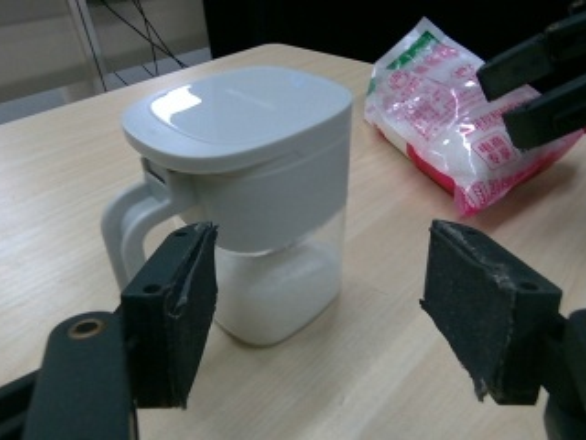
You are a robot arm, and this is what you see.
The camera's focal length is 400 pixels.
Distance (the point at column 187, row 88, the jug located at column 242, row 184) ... 0.06 metres
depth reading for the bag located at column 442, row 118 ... 0.30 metres
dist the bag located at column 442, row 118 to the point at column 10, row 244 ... 0.33 metres
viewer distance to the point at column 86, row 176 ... 0.35 metres
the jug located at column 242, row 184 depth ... 0.14 metres
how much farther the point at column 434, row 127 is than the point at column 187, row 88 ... 0.13 metres
